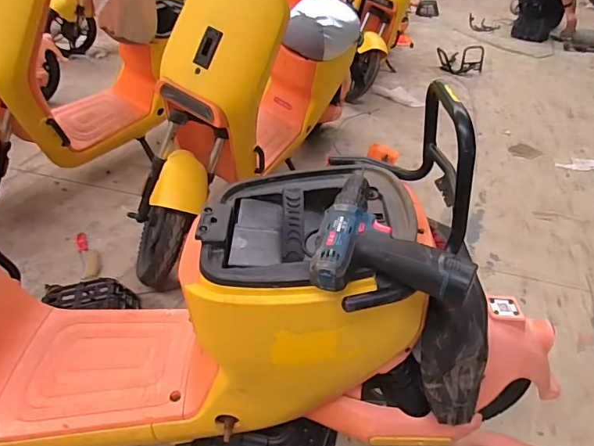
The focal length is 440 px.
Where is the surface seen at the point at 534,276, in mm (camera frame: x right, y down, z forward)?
(899, 202, 1631)

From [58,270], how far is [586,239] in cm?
214.2

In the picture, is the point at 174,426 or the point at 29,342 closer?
the point at 174,426

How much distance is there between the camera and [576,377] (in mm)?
1282

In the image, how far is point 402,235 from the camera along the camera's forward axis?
613 millimetres

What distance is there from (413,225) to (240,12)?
872mm

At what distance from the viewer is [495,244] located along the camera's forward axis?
1801 millimetres

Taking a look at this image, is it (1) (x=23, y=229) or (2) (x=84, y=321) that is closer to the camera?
(2) (x=84, y=321)

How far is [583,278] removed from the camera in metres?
1.670

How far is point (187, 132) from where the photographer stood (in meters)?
1.533

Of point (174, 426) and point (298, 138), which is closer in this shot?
point (174, 426)

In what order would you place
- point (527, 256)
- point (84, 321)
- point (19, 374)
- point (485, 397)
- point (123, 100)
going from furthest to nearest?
point (123, 100) → point (527, 256) → point (84, 321) → point (19, 374) → point (485, 397)

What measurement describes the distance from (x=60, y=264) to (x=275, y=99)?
3.471 ft

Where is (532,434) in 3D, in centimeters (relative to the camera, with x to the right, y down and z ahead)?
(61.9, 55.4, 114.6)

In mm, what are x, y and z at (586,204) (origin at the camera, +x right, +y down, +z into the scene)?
(1464, -93, 2156)

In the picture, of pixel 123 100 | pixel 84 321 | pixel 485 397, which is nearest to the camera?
pixel 485 397

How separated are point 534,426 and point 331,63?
1.502 metres

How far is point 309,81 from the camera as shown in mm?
1858

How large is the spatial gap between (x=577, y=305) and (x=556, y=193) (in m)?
0.897

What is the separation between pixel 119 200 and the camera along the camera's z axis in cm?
201.5

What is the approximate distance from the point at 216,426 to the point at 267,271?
0.377 metres

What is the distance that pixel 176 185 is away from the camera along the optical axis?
1.359m

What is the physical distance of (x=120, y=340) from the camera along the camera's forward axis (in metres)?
0.952
